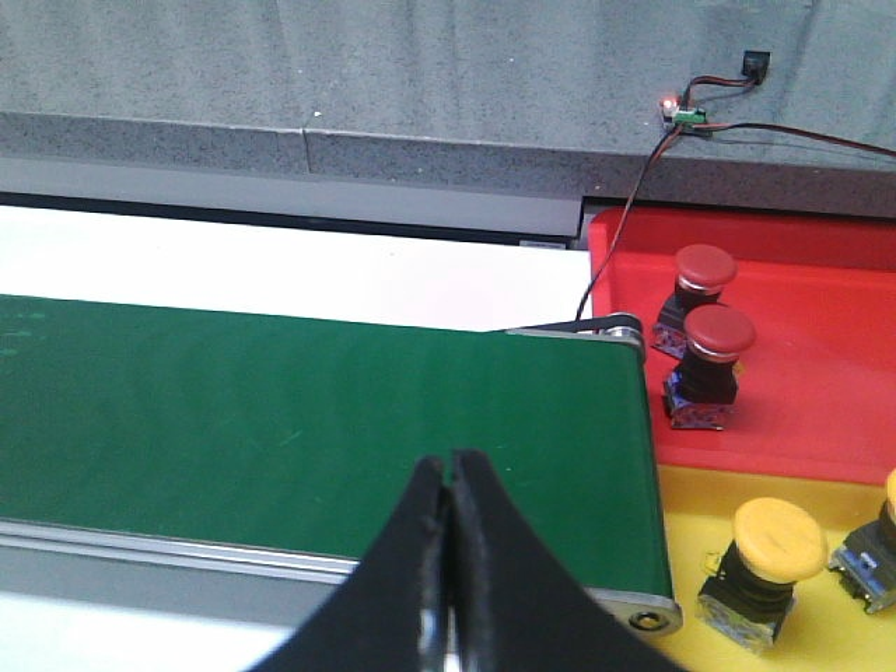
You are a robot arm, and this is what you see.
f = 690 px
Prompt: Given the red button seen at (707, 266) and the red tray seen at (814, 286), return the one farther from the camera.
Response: the red tray

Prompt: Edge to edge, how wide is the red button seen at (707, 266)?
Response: 3.5 cm

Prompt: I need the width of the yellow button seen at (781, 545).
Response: 3.7 cm

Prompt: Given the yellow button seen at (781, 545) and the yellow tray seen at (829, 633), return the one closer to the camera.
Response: the yellow button

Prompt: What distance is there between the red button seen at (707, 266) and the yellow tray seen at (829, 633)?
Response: 21.0 cm

